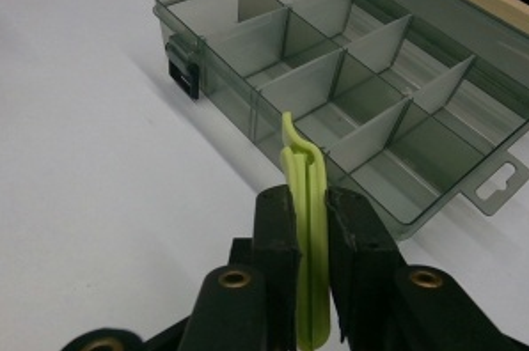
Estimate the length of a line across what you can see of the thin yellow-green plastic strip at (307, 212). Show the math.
Actual span ≈ 4.9 cm
Edges: (301, 137), (319, 347)
Apparent span = √((319 − 301)² + (347 − 137)²) = 211 px
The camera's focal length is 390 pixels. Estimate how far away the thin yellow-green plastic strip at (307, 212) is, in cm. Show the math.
Distance from the camera = focal length × actual span / apparent span = 390 × 4.9 / 211 = 9.1 cm
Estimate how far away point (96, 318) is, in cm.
16.4
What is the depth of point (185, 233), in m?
0.191
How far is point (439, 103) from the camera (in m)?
0.246
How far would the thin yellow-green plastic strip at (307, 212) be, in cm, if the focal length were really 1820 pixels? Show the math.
Distance from the camera = focal length × actual span / apparent span = 1820 × 4.9 / 211 = 42.3 cm
